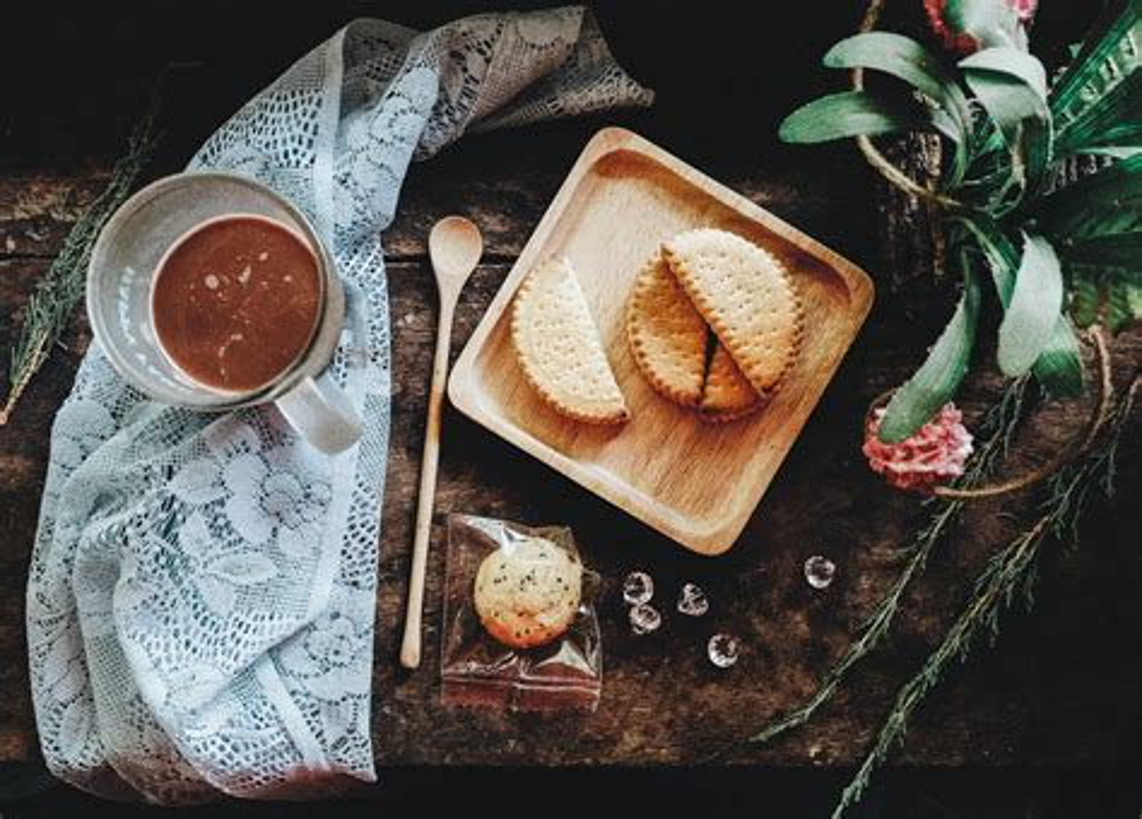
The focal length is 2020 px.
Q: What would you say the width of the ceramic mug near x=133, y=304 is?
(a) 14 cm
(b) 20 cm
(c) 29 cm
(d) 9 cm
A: (d)
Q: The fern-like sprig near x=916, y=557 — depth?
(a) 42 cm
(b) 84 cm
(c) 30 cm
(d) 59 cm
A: (b)
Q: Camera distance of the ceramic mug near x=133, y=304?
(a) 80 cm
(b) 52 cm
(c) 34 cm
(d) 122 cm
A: (a)
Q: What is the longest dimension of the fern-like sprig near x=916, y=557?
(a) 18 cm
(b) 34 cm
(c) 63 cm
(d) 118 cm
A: (a)
